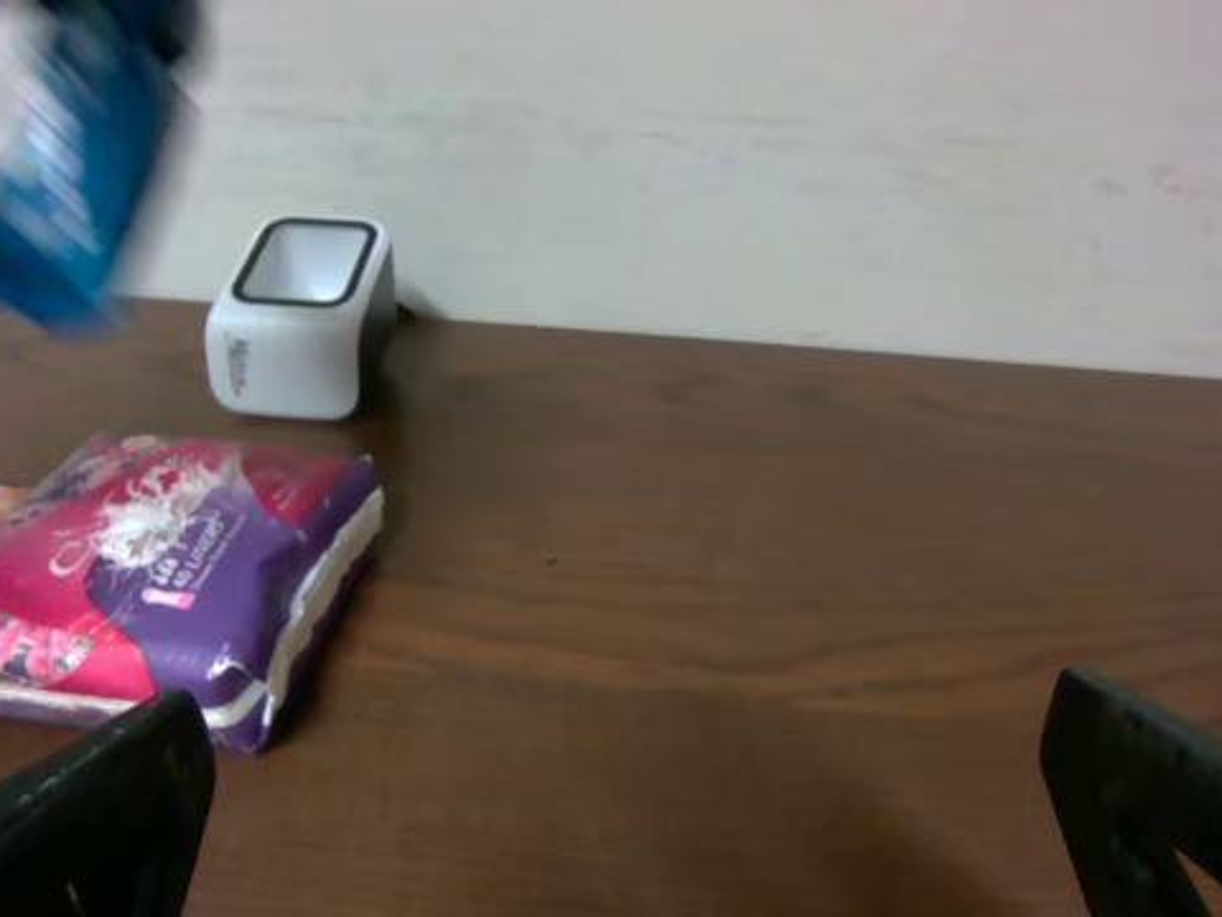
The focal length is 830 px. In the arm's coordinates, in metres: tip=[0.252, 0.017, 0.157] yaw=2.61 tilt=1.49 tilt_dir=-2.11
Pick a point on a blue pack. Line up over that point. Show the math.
Blue pack: pixel (67, 182)
Where the gripper would land: below the image
Offset right in the image ≈ -0.119 m
Offset up in the image ≈ 0.115 m
Image right, in the arm's axes = (cos(yaw), sin(yaw)) = (cos(2.61), sin(2.61)) = (-0.862, 0.507)
Image up, in the arm's axes = (-sin(yaw), cos(yaw)) = (-0.507, -0.862)
Move = offset right × image right + offset up × image up = -0.119 × (-0.862, 0.507) + 0.115 × (-0.507, -0.862) = (0.044, -0.159) m
Target = tip + move = (0.252, 0.017) + (0.044, -0.159) = (0.296, -0.142) m
Distance to move = √(0.044² + (-0.159)²) = 0.165 m
Lined up before moving (within 0.02 m)? 0.165 ≥ 0.02, so no
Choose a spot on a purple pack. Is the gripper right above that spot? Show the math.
Purple pack: pixel (156, 582)
Where the gripper would land: below the image
Offset right in the image ≈ -0.151 m
Offset up in the image ≈ 0.155 m
Image right, in the arm's axes = (cos(yaw), sin(yaw)) = (cos(2.61), sin(2.61)) = (-0.862, 0.507)
Image up, in the arm's axes = (-sin(yaw), cos(yaw)) = (-0.507, -0.862)
Move = offset right × image right + offset up × image up = -0.151 × (-0.862, 0.507) + 0.155 × (-0.507, -0.862) = (0.052, -0.210) m
Target = tip + move = (0.252, 0.017) + (0.052, -0.210) = (0.304, -0.193) m
Distance to move = √(0.052² + (-0.210)²) = 0.216 m
Lined up (within 0.02 m)? 0.216 ≥ 0.02, so no
